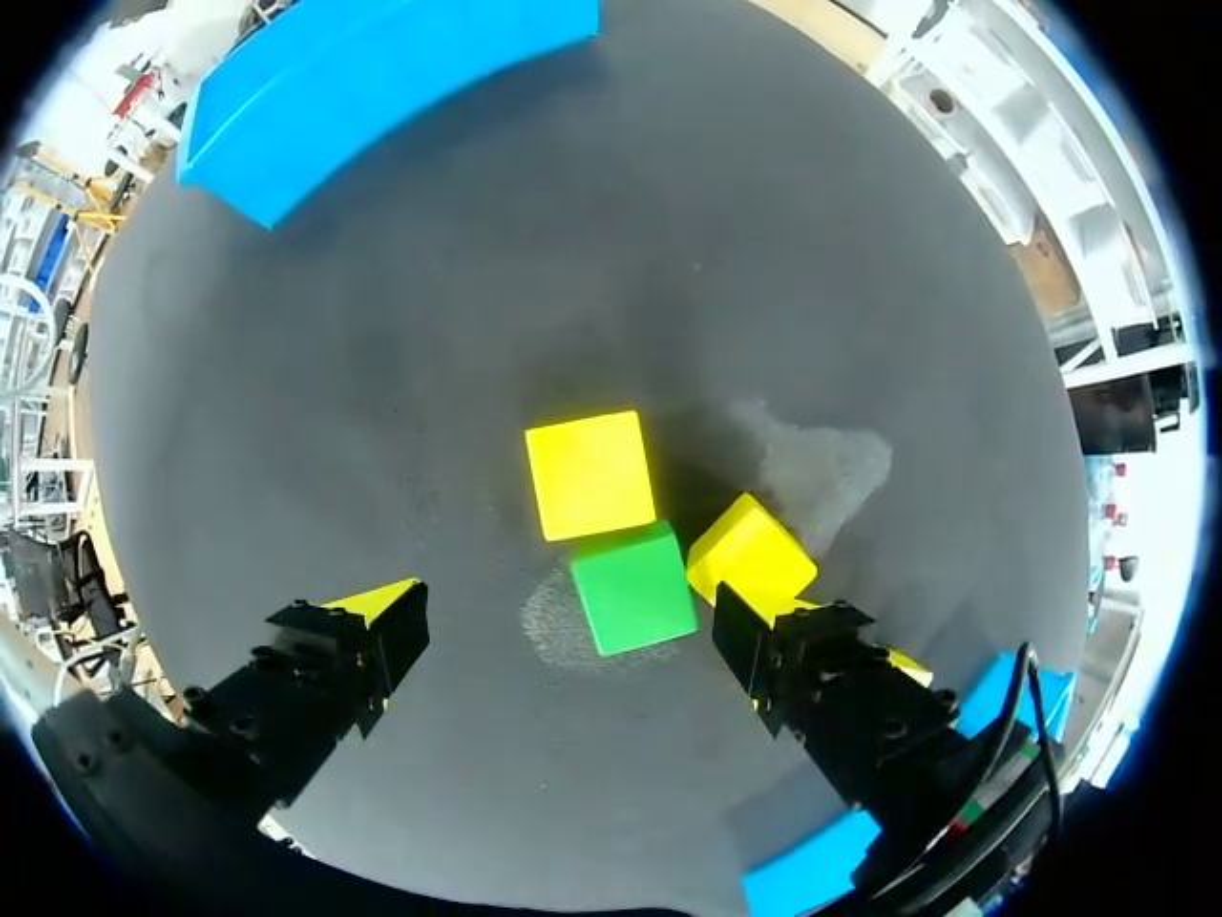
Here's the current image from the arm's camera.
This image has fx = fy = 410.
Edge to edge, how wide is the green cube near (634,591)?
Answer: 2.8 centimeters
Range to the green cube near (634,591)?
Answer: 9.8 centimeters
